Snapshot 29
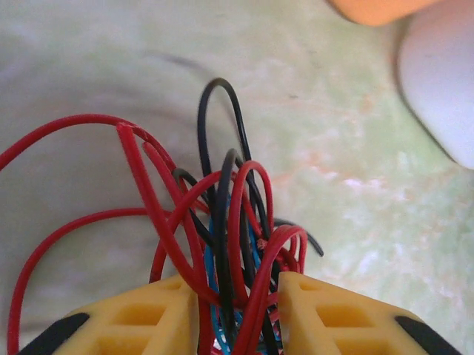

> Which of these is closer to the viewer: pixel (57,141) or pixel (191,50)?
Pixel (57,141) is in front.
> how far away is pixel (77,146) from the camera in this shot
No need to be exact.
12 centimeters from the camera.
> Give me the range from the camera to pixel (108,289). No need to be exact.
I'd estimate 12 centimeters.
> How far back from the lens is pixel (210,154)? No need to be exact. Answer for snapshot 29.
Around 15 centimeters.
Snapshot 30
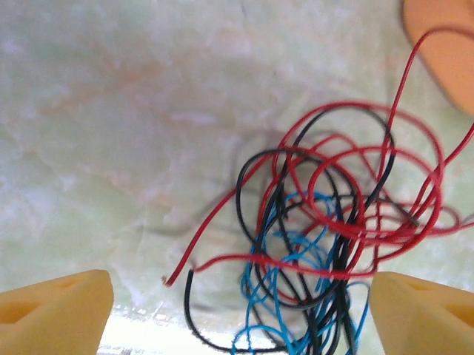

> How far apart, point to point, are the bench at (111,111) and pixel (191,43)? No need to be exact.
~7 centimeters
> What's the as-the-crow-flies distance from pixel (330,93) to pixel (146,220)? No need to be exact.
approx 17 centimeters
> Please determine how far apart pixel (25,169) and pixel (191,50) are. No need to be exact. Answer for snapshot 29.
Estimated: 9 centimeters.
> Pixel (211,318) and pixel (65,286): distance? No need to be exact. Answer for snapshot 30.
Close to 13 centimeters.
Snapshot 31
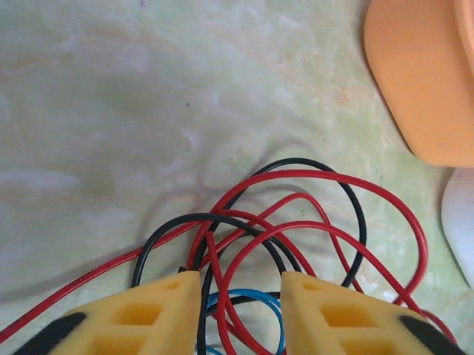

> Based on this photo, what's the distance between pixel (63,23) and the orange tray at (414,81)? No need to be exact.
roughly 19 centimeters
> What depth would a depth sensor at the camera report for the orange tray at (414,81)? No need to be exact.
The depth is 18 centimeters.
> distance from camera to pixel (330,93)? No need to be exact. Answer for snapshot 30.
Close to 23 centimeters.
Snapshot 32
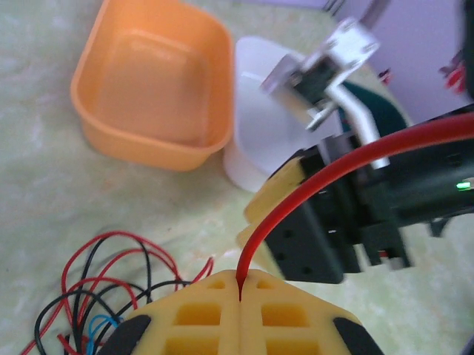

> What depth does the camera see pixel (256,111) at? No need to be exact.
It's roughly 45 centimeters from the lens.
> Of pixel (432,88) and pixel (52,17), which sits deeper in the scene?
Pixel (432,88) is the farther one.
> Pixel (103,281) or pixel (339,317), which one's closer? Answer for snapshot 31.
pixel (339,317)
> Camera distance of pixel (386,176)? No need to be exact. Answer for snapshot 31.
Roughly 21 centimeters.
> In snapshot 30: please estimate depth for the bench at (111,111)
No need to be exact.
Close to 18 centimeters.
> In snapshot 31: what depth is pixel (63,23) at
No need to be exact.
About 11 centimeters.
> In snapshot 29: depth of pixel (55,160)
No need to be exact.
Depth: 11 centimeters.
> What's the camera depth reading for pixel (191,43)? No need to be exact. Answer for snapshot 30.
It's 19 centimeters away.
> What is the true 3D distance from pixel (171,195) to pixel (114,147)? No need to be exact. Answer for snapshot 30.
Close to 4 centimeters.
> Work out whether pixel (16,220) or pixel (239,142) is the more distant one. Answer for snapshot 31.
That would be pixel (239,142).
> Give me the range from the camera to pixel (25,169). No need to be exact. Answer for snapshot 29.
About 11 centimeters from the camera.
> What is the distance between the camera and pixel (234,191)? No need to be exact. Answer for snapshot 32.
That's 37 centimeters.
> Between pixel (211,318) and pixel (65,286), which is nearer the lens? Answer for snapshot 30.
Pixel (65,286), by the look of it.
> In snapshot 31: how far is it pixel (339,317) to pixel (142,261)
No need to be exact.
8 centimeters
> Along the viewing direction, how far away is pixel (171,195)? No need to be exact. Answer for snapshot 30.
Roughly 19 centimeters from the viewpoint.
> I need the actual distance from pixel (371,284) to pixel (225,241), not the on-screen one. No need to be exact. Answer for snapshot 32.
My estimate is 21 centimeters.
